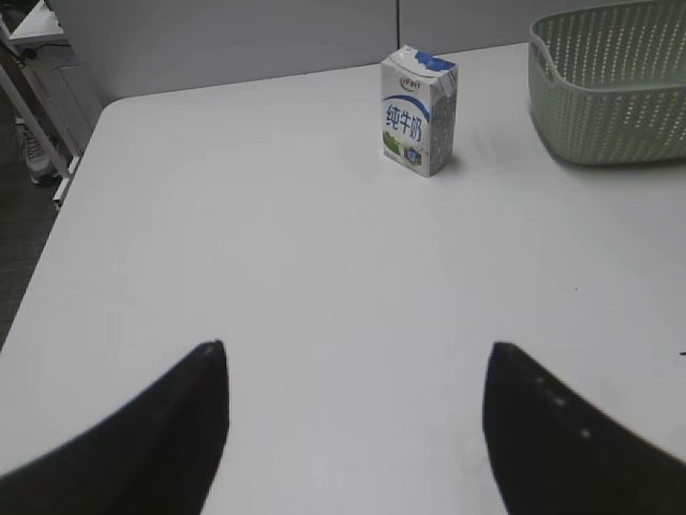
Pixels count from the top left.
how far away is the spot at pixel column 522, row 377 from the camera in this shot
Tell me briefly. Maybe 0.098 meters.
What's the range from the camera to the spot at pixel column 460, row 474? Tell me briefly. Roughly 0.318 meters.
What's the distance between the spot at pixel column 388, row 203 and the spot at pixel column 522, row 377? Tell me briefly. Roughly 0.396 meters.
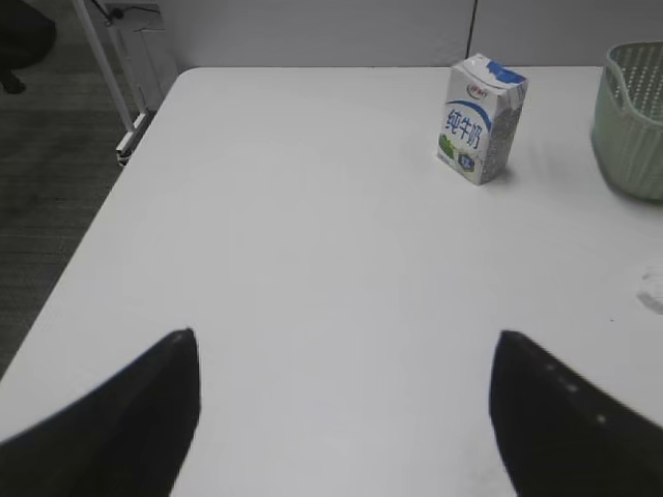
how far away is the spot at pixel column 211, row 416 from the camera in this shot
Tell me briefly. Maybe 0.347 meters.
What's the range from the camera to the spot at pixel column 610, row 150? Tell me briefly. Roughly 0.473 meters.
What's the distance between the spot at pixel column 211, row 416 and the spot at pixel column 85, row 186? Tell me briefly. Roughly 1.452 meters.
